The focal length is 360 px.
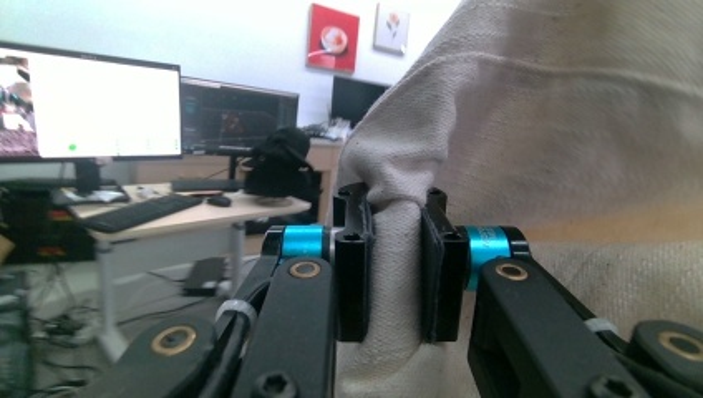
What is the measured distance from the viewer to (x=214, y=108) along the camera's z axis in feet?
5.191

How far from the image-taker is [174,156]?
1437 millimetres

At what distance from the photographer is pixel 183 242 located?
1.687 m

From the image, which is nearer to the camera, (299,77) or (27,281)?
(27,281)

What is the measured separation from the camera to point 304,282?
0.069 m

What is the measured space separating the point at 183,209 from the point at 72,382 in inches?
28.39

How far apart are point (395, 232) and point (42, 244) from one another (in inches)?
105.84

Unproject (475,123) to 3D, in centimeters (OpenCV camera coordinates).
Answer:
(5.4, -3.3, 15.6)

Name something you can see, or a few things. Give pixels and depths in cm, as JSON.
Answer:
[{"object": "fabric", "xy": [538, 150], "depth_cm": 13.8}]

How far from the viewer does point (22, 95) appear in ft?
3.627

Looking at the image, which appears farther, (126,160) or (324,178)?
(324,178)

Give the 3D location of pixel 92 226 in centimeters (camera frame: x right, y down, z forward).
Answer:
(-75.4, 8.0, 103.6)

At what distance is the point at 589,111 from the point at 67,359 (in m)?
1.829

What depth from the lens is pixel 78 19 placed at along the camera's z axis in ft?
6.814

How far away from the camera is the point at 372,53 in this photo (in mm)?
3315

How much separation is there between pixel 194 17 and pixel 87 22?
61.6cm

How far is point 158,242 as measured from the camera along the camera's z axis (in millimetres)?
1598
